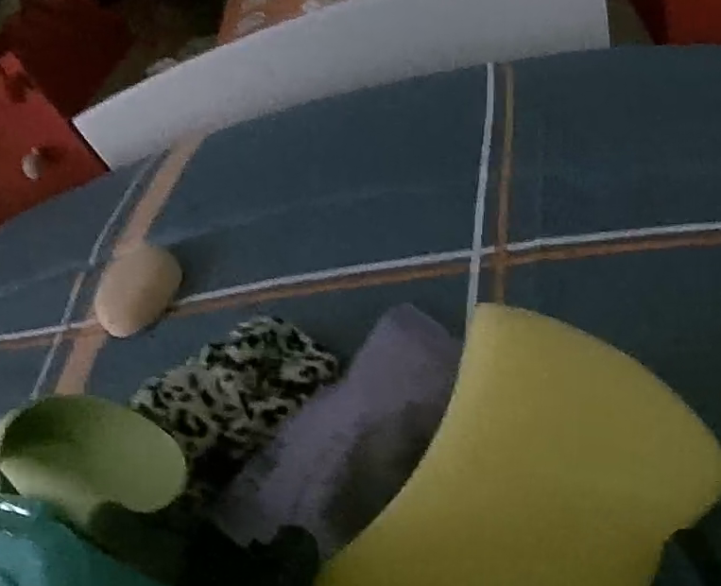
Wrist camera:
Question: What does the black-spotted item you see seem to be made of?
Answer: Soft fabric

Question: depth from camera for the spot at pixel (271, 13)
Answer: 43.3 cm

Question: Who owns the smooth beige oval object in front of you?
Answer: I can't tell from the photo who owns it.

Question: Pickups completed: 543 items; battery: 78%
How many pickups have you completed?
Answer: I have completed 543 item pickups.

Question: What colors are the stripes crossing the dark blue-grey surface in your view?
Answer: The stripes are white and orange-brown.

